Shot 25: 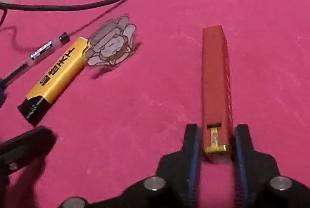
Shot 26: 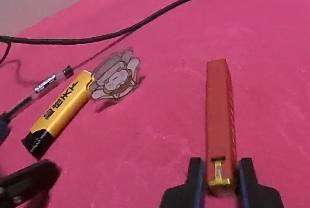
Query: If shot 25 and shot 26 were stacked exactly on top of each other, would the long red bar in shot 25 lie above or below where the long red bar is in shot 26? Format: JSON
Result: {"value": "above"}
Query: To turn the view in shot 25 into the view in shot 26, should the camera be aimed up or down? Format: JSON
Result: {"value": "up"}
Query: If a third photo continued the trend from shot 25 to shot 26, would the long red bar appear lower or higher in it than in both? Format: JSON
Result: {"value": "lower"}
